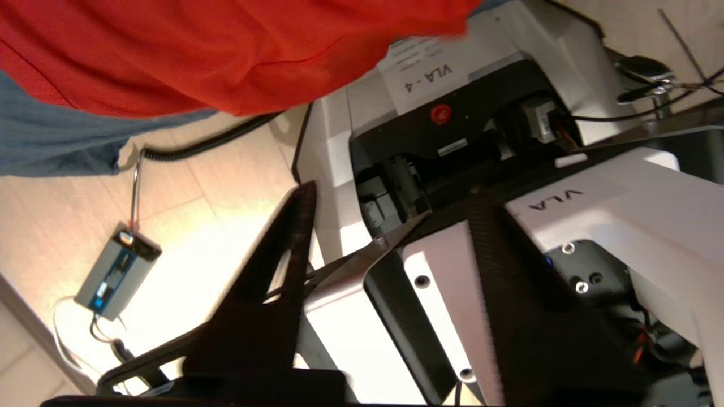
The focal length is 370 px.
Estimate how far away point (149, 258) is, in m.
0.888
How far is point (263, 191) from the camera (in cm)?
84.0
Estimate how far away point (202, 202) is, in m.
0.849
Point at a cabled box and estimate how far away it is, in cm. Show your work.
Location: (116, 272)
Edge pixels: (96, 261), (138, 287)
Apparent size = sqrt((138 - 96)^2 + (287 - 261)^2) = 49 px
True size: about 11.4 cm
Depth = focal length * true size / apparent size = 370 * 11.4 / 49 = 86.1 cm
